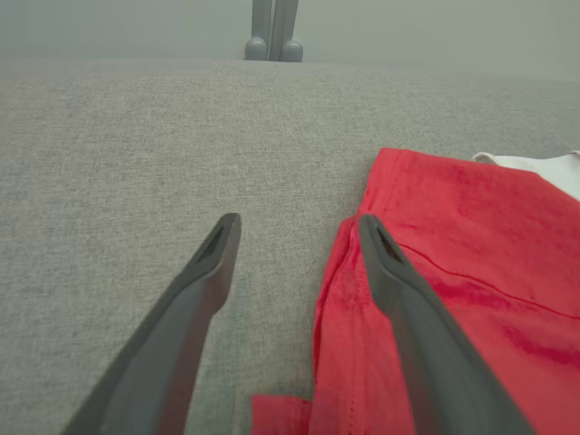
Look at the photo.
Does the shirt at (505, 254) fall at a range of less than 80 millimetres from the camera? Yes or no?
No.
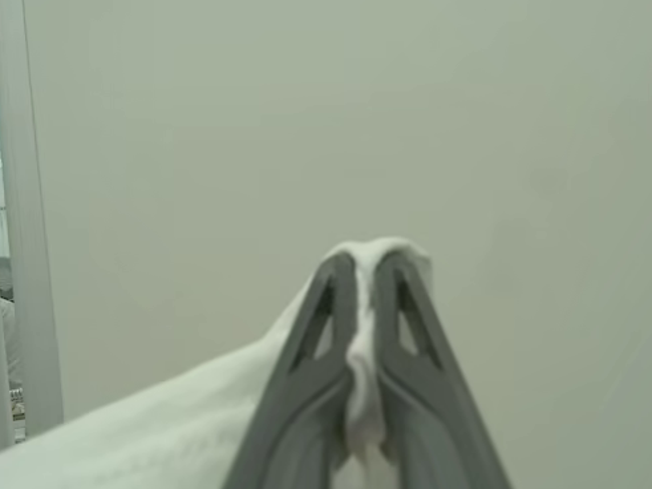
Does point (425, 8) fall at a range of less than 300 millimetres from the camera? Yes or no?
No.
